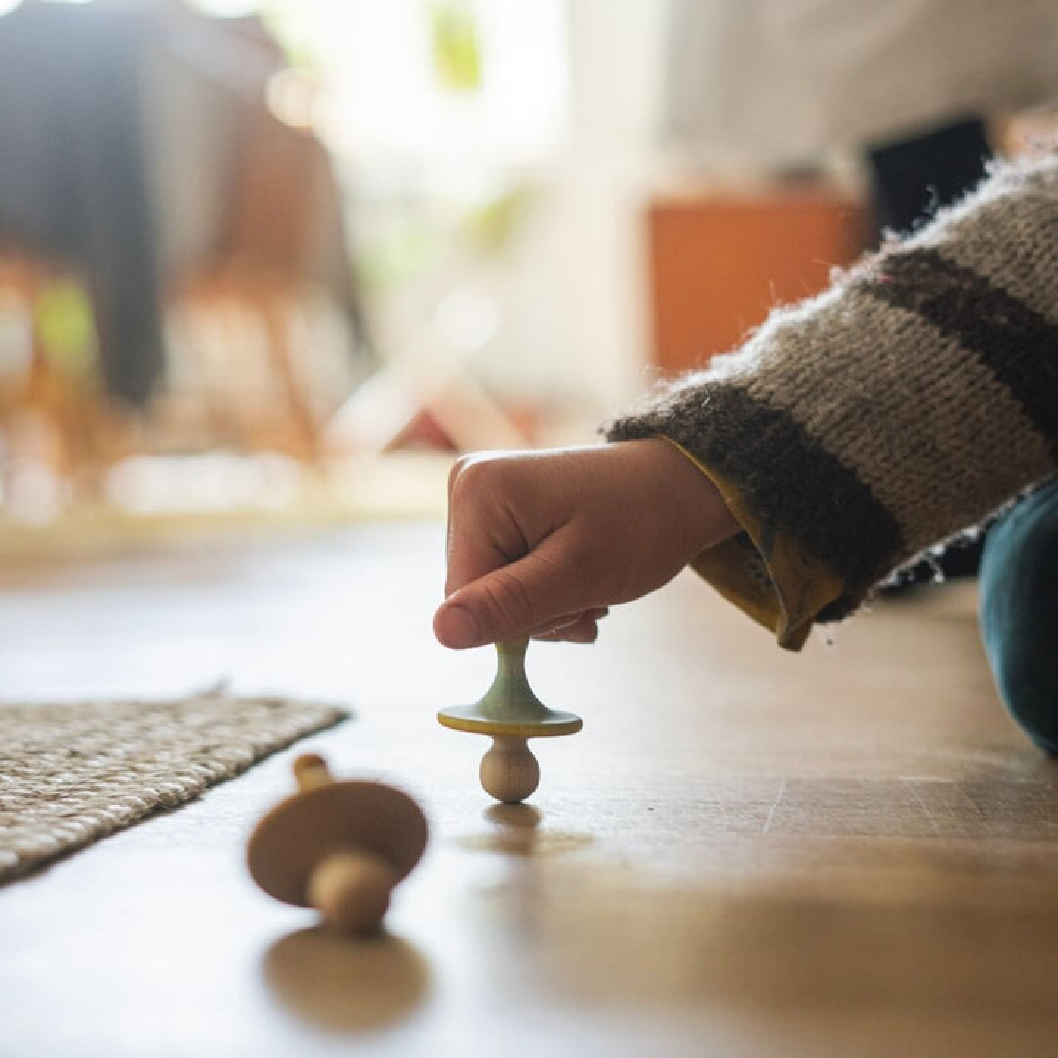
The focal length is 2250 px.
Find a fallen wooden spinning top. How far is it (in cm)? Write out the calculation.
Location: (337, 847)
Edges: (247, 848), (425, 844)
Size in the image = √((425 - 247)² + (848 - 844)²) = 178 px
True size ≈ 5.0 cm
Distance from the camera = focal length · true size / size in the image = 2250 · 5.0 / 178 = 63.2 cm
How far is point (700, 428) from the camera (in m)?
0.745
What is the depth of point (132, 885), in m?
0.670
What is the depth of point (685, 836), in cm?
71.8
